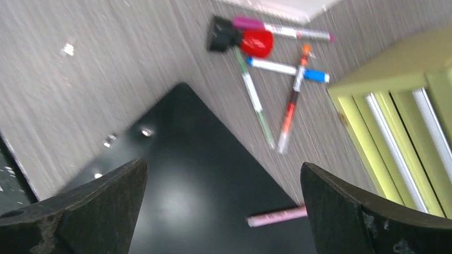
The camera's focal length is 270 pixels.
The Euclidean distance from the gripper fingertips to the pink marker @ (276, 216) is 24.1 cm.
In this image, the red stamp @ (253, 42) sits on the gripper's right.
The off-center distance of the black board @ (198, 198) from the gripper centerline is 3.3 cm to the left.
